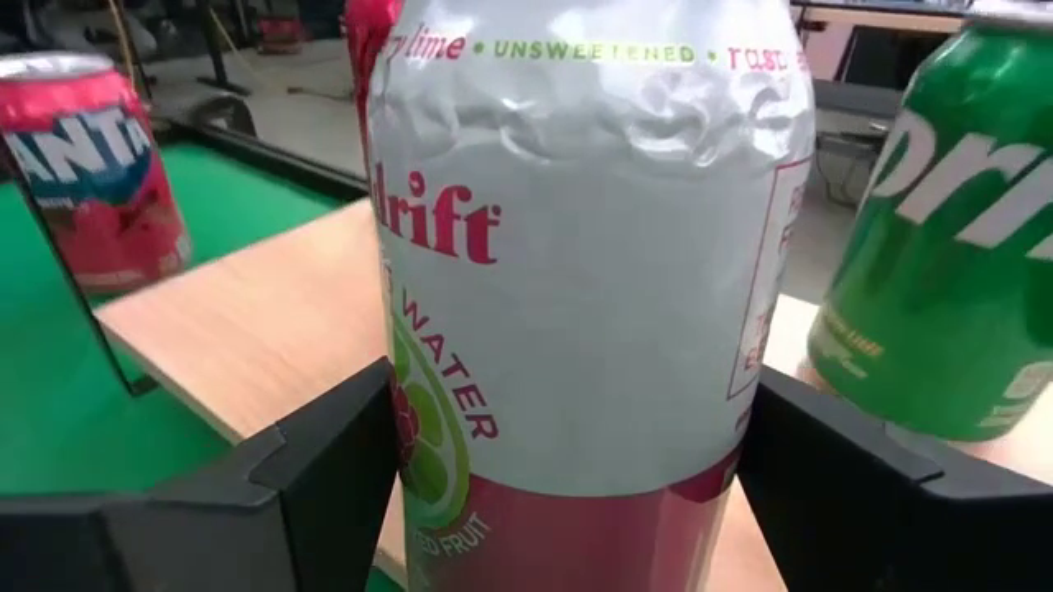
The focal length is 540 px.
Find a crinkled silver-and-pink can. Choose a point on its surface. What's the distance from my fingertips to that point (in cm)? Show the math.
Where the fingertips would meet: at (575, 385), depth: about 10.9 cm
Crinkled silver-and-pink can: at (575, 282), depth: about 6.1 cm
Ahead = object depth - fingertip depth = 6.1 - 10.9 = -4.8 cm
Right of the fingertips: about -0.5 cm
Down from the fingertips: about -2.0 cm
Distance = sqrt(ahead^2 + right^2 + down^2) = sqrt((-4.8)^2 + (-0.5)^2 + (-2.0)^2) = 5.2 cm
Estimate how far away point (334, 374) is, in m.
0.196
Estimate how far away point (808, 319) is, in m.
0.231
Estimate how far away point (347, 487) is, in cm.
7.7
